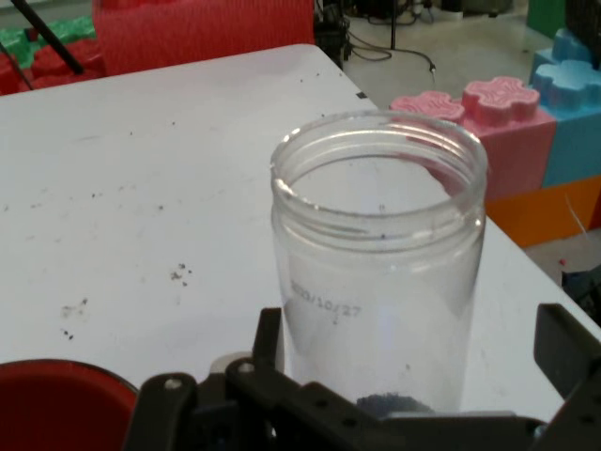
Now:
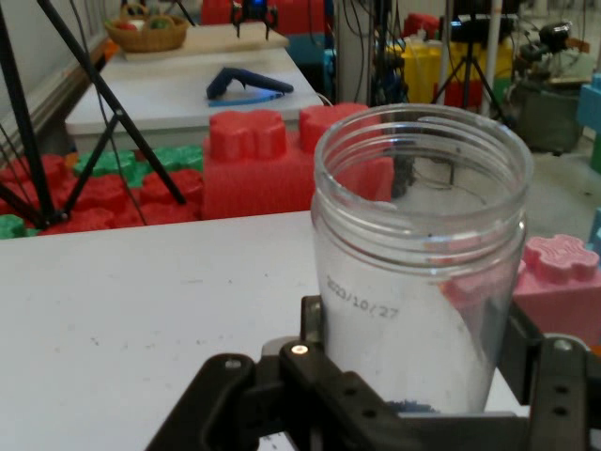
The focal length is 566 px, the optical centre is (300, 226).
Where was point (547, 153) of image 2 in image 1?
[483, 15]
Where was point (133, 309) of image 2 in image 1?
[17, 172]
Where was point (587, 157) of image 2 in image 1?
[523, 16]
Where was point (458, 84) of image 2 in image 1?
out of view
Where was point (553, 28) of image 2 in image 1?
out of view
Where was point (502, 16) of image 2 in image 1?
out of view
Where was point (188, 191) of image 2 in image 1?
[86, 60]
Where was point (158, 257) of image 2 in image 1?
[46, 119]
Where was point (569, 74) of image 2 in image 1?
out of view
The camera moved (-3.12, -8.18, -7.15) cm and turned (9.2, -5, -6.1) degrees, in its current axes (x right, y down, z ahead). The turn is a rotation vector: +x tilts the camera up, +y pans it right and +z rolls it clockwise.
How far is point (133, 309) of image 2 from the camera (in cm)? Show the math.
In image 1: (17, 172)
Lens distortion: small
With the camera's turn undone = (17, 172) rotated by (-9.2, 5, 6.1) degrees = (80, 237)
Disparity in y = 237 - 309 = -72 px
Pixels from centre = 237 - 226 = 11 px
Depth = (focal length * move down - pixels from centre * move ahead) / disparity = (566 * (-8.18) - 11 * (-7.15)) / (-72) = (-4629.88 - (-78.65)) / (-72) = -4551.23 / (-72) = 63.2 cm
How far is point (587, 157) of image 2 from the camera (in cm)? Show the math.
In image 1: (523, 16)
Lens distortion: small
With the camera's turn undone = (523, 16) rotated by (-9.2, 5, 6.1) degrees = (588, 135)
Disparity in y = 135 - 157 = -22 px
Pixels from centre = 135 - 226 = -91 px
Depth = (focal length * move down - pixels from centre * move ahead) / disparity = (566 * (-8.18) - (-91) * (-7.15)) / (-22) = (-4629.88 - 650.65) / (-22) = -5280.53 / (-22) = 240.0 cm
